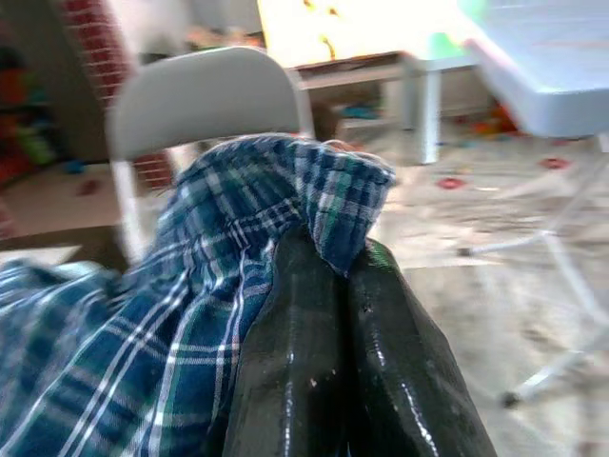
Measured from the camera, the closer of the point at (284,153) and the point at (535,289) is the point at (284,153).
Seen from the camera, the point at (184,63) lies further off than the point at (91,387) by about 72.8 cm.
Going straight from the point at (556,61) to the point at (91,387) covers 45.5 cm.
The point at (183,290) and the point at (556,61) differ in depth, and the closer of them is the point at (183,290).
